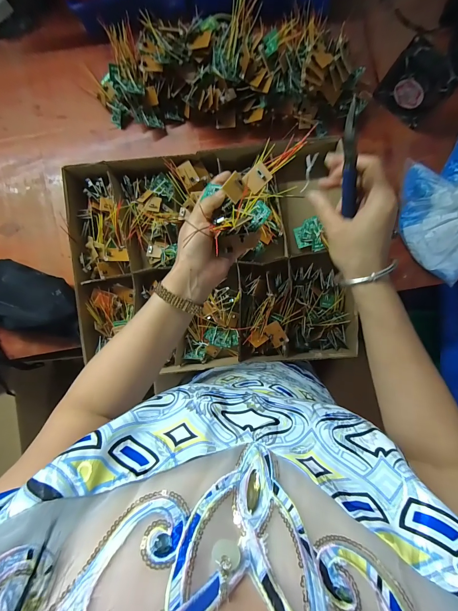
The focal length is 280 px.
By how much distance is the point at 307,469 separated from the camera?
20.4 centimetres

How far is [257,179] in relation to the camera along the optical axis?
0.33 meters

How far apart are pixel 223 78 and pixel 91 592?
71.5cm

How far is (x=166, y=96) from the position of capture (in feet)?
2.00

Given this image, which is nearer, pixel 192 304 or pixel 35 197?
pixel 192 304

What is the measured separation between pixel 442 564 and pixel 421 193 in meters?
0.65

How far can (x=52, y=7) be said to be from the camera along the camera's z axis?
2.265ft

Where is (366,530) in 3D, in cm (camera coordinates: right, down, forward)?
(8.6, 14.0, 17.6)

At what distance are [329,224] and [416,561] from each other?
0.869ft

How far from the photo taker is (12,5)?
0.65 metres

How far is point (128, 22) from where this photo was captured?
2.007 feet

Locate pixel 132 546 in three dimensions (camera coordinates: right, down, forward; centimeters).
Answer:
(-5.5, 13.8, 16.1)

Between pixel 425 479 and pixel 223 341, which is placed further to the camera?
pixel 223 341

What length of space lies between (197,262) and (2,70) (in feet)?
2.77

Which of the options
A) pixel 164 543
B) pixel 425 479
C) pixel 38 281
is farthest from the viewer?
pixel 38 281

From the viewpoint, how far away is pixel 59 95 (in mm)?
681

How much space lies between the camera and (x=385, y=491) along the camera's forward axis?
0.654ft

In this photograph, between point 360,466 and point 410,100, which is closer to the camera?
point 360,466

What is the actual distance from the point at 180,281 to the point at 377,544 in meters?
0.27

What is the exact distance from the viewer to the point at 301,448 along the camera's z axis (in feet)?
0.73

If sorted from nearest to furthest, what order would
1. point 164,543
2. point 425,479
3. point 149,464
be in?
point 164,543 < point 149,464 < point 425,479

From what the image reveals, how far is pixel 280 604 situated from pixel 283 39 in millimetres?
787

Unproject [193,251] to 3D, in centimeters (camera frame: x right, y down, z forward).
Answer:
(-4.0, -6.1, 31.8)
